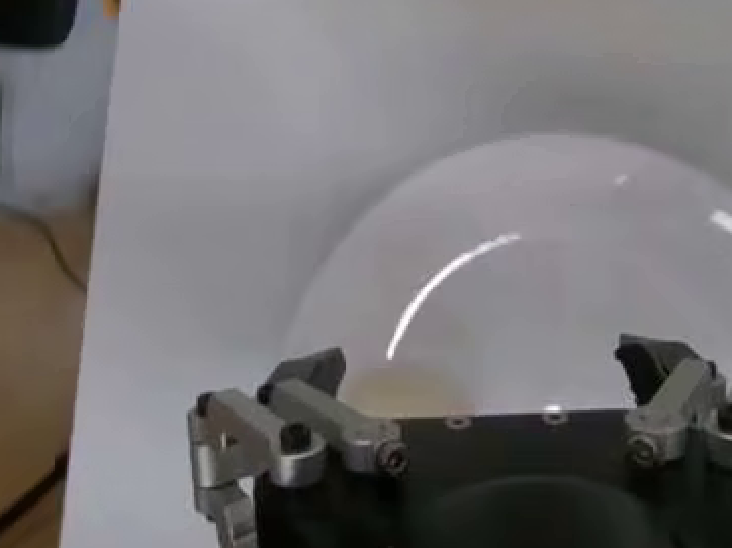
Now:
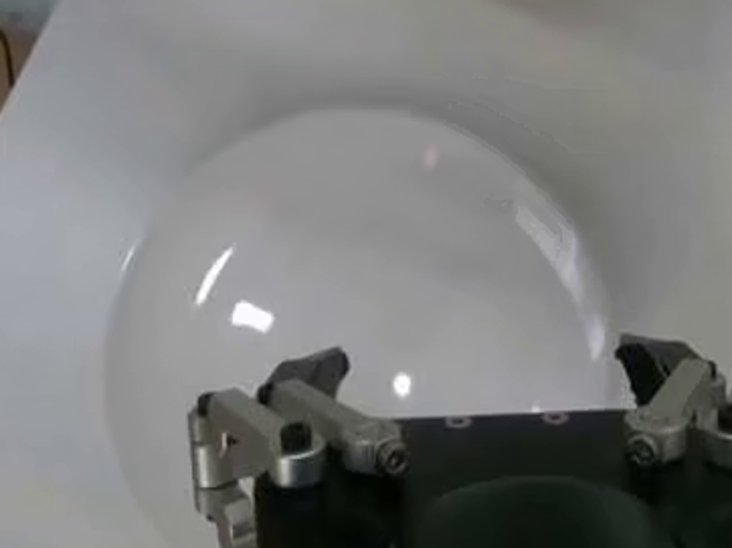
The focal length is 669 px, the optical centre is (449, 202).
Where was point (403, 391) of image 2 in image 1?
hidden
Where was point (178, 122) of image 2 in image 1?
[274, 241]
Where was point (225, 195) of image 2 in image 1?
[355, 299]
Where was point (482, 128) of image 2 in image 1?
[590, 121]
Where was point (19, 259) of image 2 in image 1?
[165, 452]
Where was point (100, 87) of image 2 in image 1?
[179, 237]
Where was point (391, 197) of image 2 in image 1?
[528, 232]
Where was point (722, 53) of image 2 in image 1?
out of view
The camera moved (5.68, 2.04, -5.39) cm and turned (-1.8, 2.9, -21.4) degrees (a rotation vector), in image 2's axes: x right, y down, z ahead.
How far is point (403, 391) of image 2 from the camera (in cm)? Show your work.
Match in image 1: hidden, so can't triangulate
Estimated depth ≈ 43.9 cm
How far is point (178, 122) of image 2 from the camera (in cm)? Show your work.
Match in image 1: (274, 241)
Lens distortion: small
Without the rotation = (274, 241) rotated by (1.8, -2.9, 21.4) degrees = (240, 147)
Disparity in x = 240 - 178 = 62 px
Pixels from centre = 240 - 449 = -209 px
Depth = (focal length · move right - pixels from centre · move ahead) / disparity = (669 · 5.68 - (-209) · (-5.39)) / 62 = (3799.92 - 1126.51) / 62 = 2673.41 / 62 = 43.1 cm
